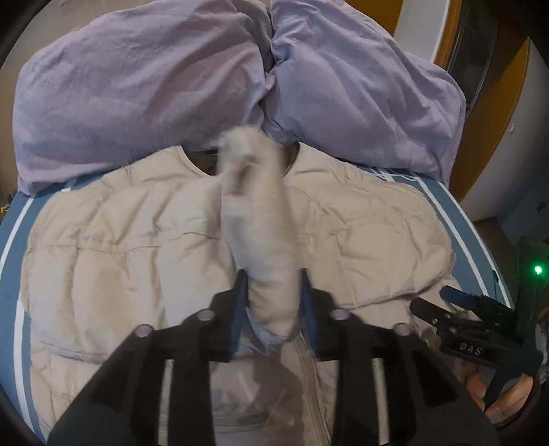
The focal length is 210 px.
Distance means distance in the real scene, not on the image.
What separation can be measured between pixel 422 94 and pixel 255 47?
0.39 meters

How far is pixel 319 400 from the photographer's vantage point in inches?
4.77

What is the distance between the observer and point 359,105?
0.31 metres

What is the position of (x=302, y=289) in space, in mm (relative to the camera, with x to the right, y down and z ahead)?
(15, 33, 103)

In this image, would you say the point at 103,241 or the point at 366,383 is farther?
the point at 103,241

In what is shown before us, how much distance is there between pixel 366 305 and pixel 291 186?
0.19 metres

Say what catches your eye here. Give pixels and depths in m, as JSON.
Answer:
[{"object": "blurred sleeve", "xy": [264, 233], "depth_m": 0.109}]

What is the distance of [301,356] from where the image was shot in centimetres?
14.4

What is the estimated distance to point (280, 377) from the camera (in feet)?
0.41

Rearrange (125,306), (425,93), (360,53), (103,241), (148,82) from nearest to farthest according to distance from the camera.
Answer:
(125,306)
(103,241)
(148,82)
(360,53)
(425,93)

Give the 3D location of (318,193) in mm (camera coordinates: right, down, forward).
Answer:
(63, -42, 287)

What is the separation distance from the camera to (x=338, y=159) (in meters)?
0.41

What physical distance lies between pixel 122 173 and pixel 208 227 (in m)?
0.20

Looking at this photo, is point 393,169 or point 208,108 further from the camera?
point 393,169

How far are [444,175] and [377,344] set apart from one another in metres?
0.69

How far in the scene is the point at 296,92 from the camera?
0.31 meters

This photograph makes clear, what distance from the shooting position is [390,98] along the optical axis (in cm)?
31.0

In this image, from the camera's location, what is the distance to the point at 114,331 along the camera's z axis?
13.0 centimetres
